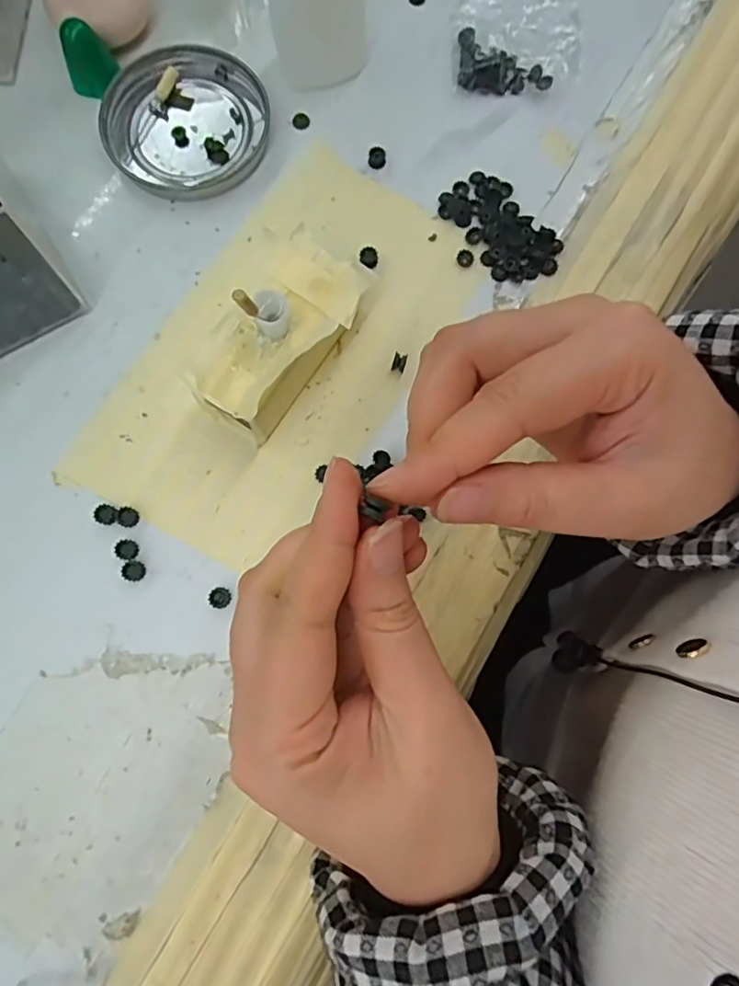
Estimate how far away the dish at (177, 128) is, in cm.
28.7
